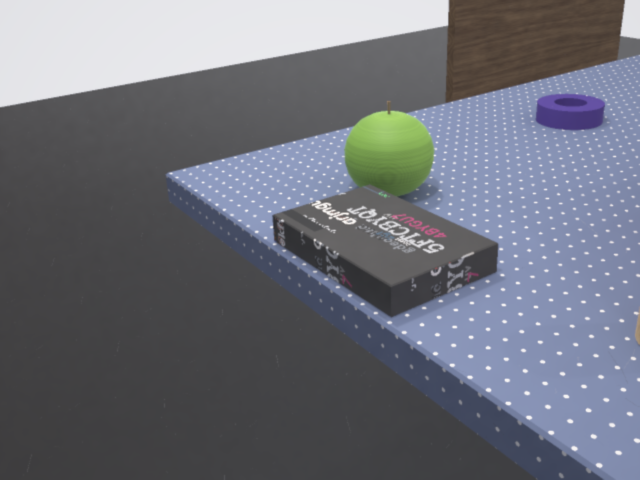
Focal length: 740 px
Measure the straight-line distance from the box at pixel (385, 247) to the spot at pixel (100, 315).
A. 1.90 meters
B. 3.55 meters
C. 6.65 meters
A
How far does the spot at pixel (418, 455) sit from the spot at pixel (161, 417)?
A. 0.31 meters
B. 0.62 meters
B
Depth check: which is nearer the camera, the spot at pixel (361, 155) or the box at pixel (385, 247)?
A. the spot at pixel (361, 155)
B. the box at pixel (385, 247)
B
